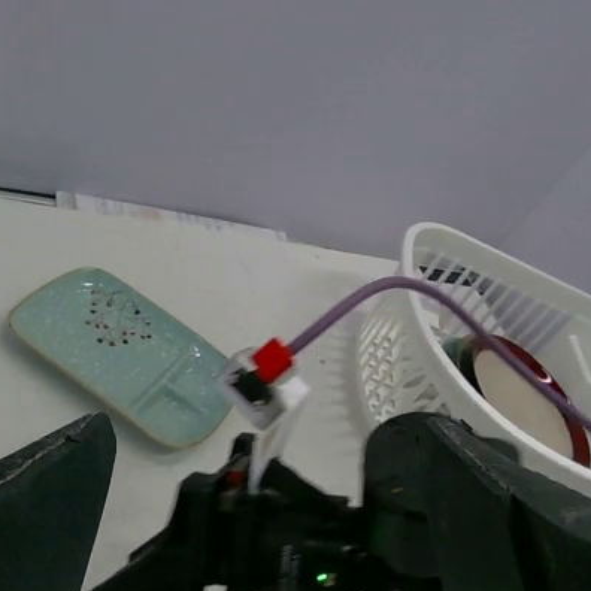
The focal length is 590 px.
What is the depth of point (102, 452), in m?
0.141
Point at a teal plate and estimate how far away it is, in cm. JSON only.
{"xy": [88, 321], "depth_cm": 57.8}
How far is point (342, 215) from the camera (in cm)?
88.6
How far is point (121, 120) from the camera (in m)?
0.663
